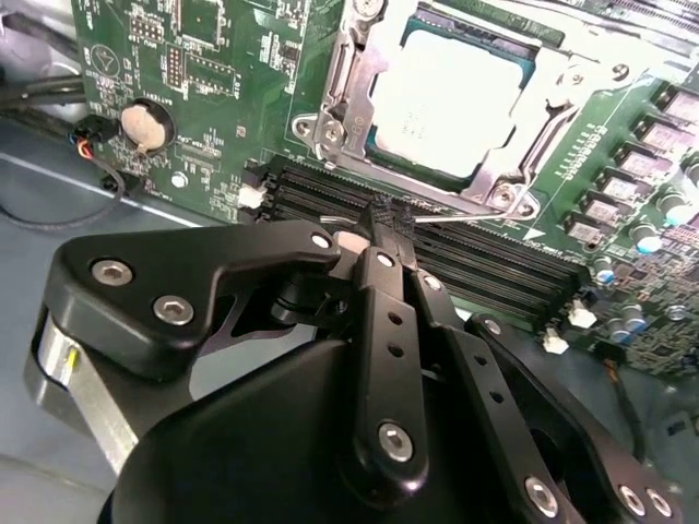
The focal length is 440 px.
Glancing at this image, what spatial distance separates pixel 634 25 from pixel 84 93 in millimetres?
215

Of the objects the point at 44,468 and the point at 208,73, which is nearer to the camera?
the point at 44,468

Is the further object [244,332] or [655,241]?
[655,241]

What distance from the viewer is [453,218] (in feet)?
0.59

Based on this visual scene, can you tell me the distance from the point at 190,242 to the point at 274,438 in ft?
0.14

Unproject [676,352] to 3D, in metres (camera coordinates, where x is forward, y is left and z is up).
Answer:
(0.201, -0.154, -0.043)

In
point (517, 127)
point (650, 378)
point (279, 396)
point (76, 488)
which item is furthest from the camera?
point (650, 378)

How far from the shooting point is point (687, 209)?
0.15 meters

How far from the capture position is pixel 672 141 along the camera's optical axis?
5.41 inches

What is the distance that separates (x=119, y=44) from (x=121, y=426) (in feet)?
0.52

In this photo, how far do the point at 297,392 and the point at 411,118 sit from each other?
0.365 feet

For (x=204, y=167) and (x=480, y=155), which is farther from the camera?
(x=204, y=167)

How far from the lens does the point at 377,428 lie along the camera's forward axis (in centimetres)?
6.3

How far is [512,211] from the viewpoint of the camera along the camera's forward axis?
0.561ft

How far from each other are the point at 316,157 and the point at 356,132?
2.4cm

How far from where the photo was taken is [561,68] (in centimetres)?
13.2

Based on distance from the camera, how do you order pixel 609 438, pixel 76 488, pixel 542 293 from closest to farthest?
pixel 609 438
pixel 76 488
pixel 542 293

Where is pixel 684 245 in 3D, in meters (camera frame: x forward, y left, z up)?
(0.166, -0.131, 0.006)

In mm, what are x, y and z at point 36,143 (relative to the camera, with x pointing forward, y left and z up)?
(219, 159, 59)

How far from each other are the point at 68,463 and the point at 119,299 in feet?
0.31

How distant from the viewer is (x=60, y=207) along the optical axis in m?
0.20

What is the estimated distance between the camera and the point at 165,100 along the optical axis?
0.18 metres

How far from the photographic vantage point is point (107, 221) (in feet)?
0.65
